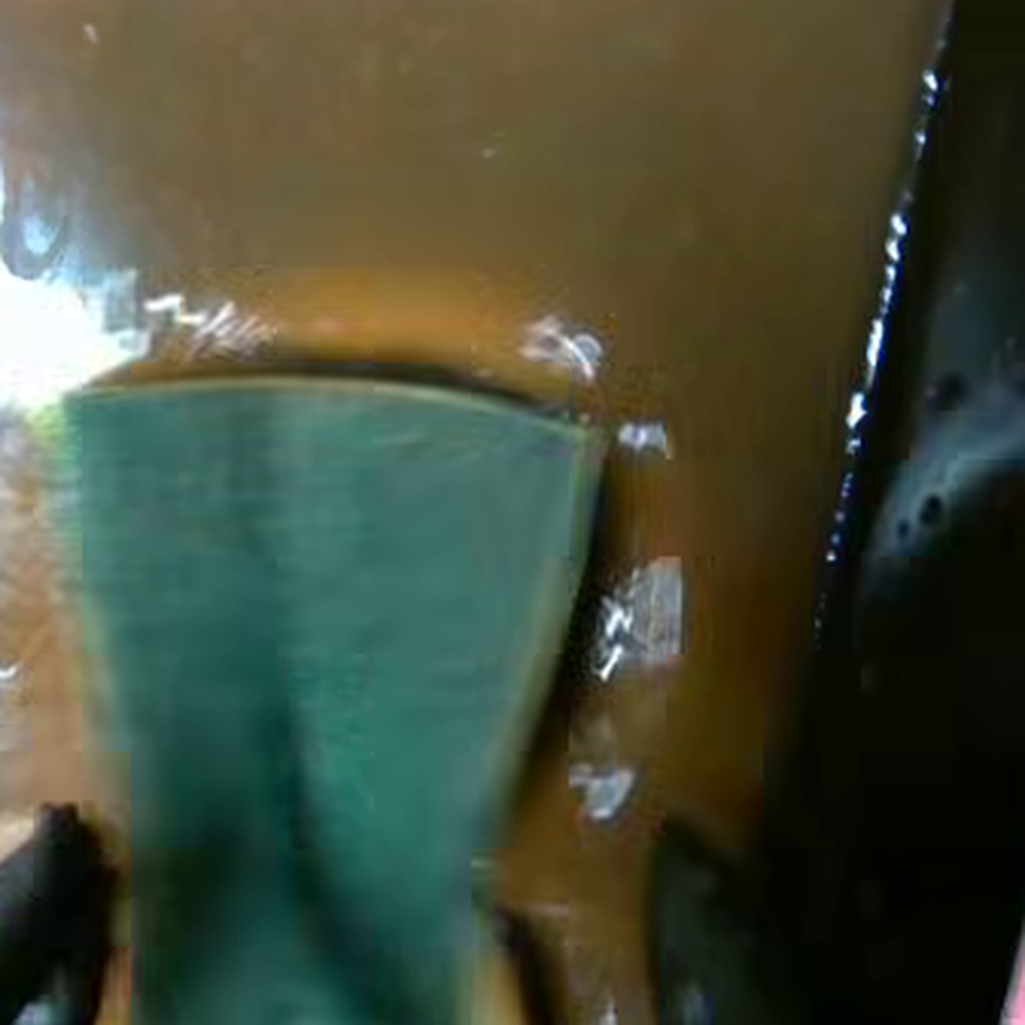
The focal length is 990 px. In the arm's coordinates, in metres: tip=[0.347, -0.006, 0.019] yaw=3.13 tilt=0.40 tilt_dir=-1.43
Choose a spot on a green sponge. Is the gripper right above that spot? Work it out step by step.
Green sponge: pixel (311, 673)
Where the gripper would land: (367, 860)
Error right in the picture ~ -0.005 m
Error up in the picture ~ 0.019 m
Picture right, in the arm's axes = (cos(yaw), sin(yaw)) = (cos(3.13), sin(3.13)) = (-1.000, 0.012)
Picture up, in the arm's axes = (-sin(yaw), cos(yaw)) = (-0.012, -1.000)
Move = error right * picture right + error up * picture up = -0.005 * (-1.000, 0.012) + 0.019 * (-0.012, -1.000) = (0.005, -0.019) m
Goal = tip + move = (0.347, -0.006) + (0.005, -0.019) = (0.352, -0.025) m
Length of the move = sqrt(0.005**2 + (-0.019)**2) = 0.01965 m
Lined up (within 0.02 m)? 0.01965 < 0.02, so yes
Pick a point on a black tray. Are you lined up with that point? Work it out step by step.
Black tray: pixel (983, 430)
Where the gripper would land: (367, 860)
Error right in the picture ~ 0.058 m
Error up in the picture ~ 0.043 m
Picture right, in the arm's axes = (cos(yaw), sin(yaw)) = (cos(3.13), sin(3.13)) = (-1.000, 0.012)
Picture up, in the arm's axes = (-sin(yaw), cos(yaw)) = (-0.012, -1.000)
Move = error right * picture right + error up * picture up = 0.058 * (-1.000, 0.012) + 0.043 * (-0.012, -1.000) = (-0.059, -0.042) m
Goal = tip + move = (0.347, -0.006) + (-0.059, -0.042) = (0.288, -0.048) m
Length of the move = sqrt((-0.059)**2 + (-0.042)**2) = 0.072 m
Lined up (within 0.02 m)? 0.072 >= 0.02, so no
